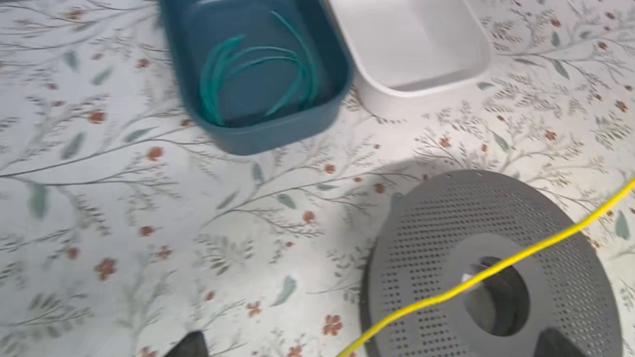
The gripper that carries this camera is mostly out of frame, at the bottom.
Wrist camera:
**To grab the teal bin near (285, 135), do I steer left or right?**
left

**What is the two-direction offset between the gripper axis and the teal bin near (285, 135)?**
left 8.0 cm; down 6.5 cm

